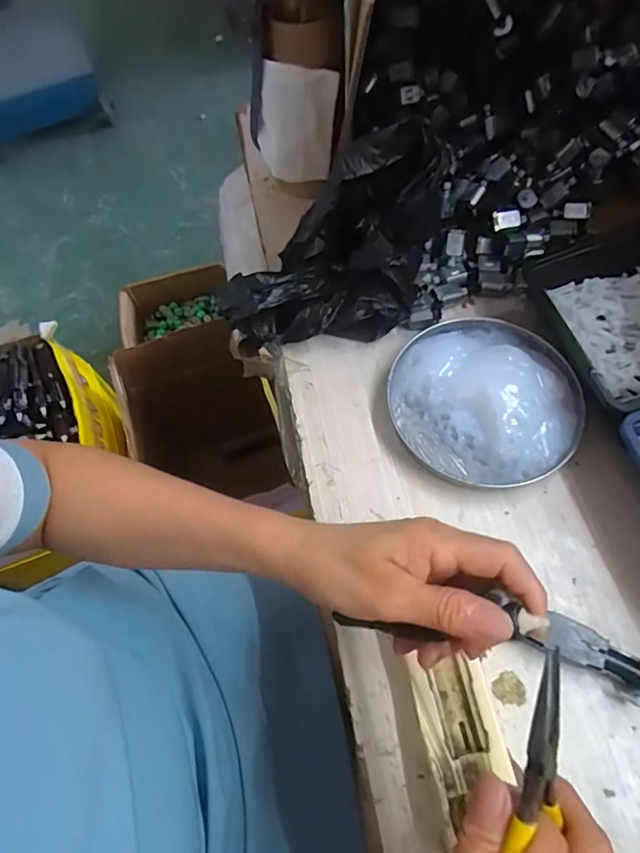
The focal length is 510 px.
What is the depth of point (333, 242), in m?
0.352
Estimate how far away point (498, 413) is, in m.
0.377
